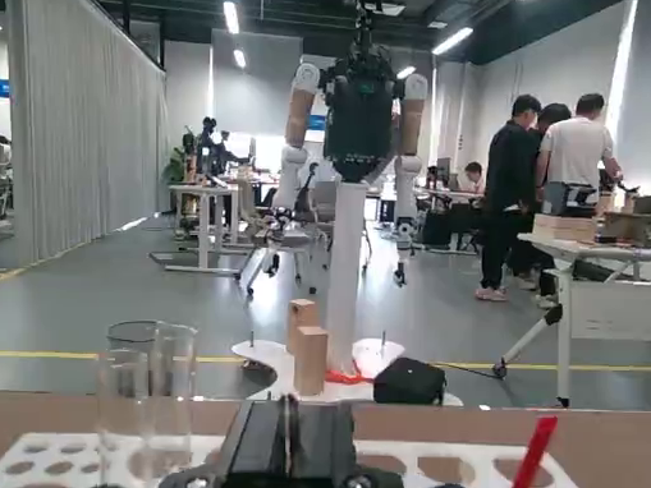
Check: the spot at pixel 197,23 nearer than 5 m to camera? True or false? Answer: False
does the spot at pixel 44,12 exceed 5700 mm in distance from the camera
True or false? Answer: False
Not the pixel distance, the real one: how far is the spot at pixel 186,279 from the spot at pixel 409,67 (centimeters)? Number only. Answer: 471.8
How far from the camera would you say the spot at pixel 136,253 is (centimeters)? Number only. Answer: 499.4
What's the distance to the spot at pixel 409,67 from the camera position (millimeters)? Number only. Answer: 7098
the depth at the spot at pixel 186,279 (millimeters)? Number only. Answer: 4088
